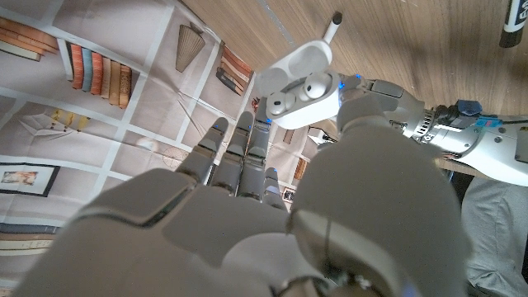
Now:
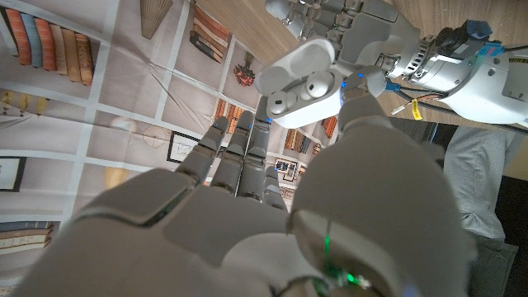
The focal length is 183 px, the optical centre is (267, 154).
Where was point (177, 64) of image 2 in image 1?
[202, 95]
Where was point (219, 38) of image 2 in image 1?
[242, 74]
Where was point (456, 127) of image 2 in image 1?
[472, 177]
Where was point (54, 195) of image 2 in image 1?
[76, 204]
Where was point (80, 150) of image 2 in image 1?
[106, 164]
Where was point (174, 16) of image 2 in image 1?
[205, 55]
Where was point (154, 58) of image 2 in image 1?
[183, 88]
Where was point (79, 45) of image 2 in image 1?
[123, 75]
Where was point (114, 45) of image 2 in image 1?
[151, 76]
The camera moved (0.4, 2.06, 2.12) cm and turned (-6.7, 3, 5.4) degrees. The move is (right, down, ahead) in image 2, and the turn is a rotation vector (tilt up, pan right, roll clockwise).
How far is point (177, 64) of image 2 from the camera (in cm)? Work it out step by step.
In image 1: (202, 95)
Lens distortion: small, but non-square pixels can throw off triangulation
Depth ≈ 56.1 cm
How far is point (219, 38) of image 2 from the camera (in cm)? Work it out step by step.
In image 1: (242, 74)
Lens distortion: small, but non-square pixels can throw off triangulation
Depth ≈ 61.7 cm
